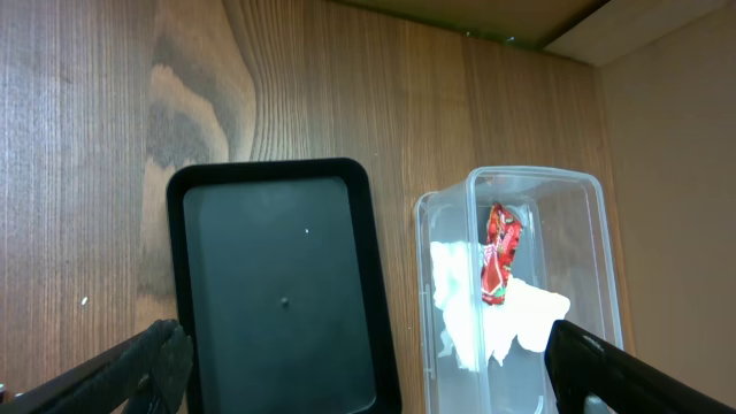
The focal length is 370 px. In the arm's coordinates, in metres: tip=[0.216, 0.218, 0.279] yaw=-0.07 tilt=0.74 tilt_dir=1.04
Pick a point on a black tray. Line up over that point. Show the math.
Black tray: at (280, 277)
Where the gripper would land: (252, 292)
Offset right in the picture ≈ 0.026 m
Offset up in the picture ≈ 0.015 m
Picture right, in the arm's axes = (cos(yaw), sin(yaw)) = (cos(-0.07), sin(-0.07)) = (0.998, -0.070)
Picture up, in the arm's axes = (-sin(yaw), cos(yaw)) = (0.070, 0.998)
Move = offset right × picture right + offset up × picture up = 0.026 × (0.998, -0.070) + 0.015 × (0.070, 0.998) = (0.027, 0.013) m
Target = tip + move = (0.216, 0.218) + (0.027, 0.013) = (0.243, 0.231) m
Length of the move = √(0.027² + 0.013²) = 0.030 m
Lined up already (within 0.02 m)? 0.030 ≥ 0.02, so no
